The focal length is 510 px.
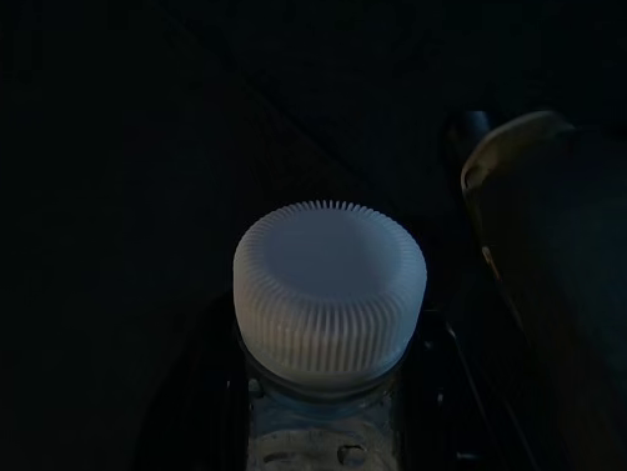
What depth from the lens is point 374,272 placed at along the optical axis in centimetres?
7.2

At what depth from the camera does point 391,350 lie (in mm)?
72

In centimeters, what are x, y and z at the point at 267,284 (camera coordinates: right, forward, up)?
(-0.6, 7.0, -0.7)

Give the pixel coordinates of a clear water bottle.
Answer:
[327,296]

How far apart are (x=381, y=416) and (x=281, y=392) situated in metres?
0.02

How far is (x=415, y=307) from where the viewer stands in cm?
7.3

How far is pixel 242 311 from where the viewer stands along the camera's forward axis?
2.88 inches

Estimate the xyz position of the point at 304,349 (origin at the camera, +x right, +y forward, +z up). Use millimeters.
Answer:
(-1, 68, -15)

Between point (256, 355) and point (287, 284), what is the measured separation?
0.041 feet

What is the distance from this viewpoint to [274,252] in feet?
0.24

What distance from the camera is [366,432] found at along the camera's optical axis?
0.255ft

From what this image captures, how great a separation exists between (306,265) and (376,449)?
0.102 feet

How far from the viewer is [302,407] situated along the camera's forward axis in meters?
0.08

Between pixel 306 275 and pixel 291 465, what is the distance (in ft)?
0.10

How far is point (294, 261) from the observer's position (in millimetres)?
73
